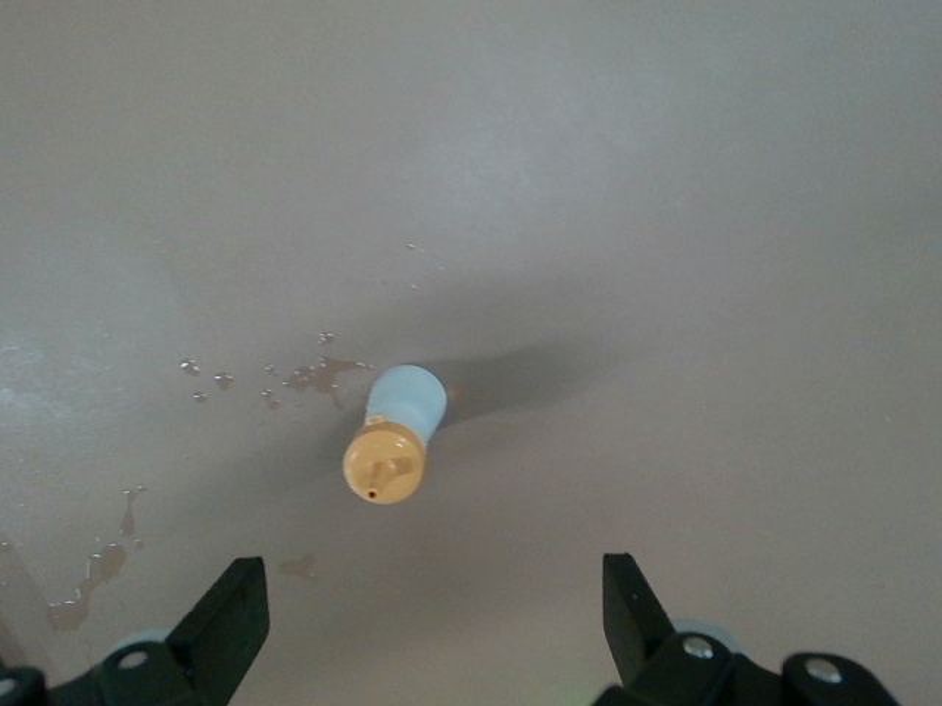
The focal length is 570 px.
Is the bottle positioned to the left or right of the gripper in this frame?

left

Along the approach direction, how far is the bottle past the fingertips in centimetres? Digits only.

21.4

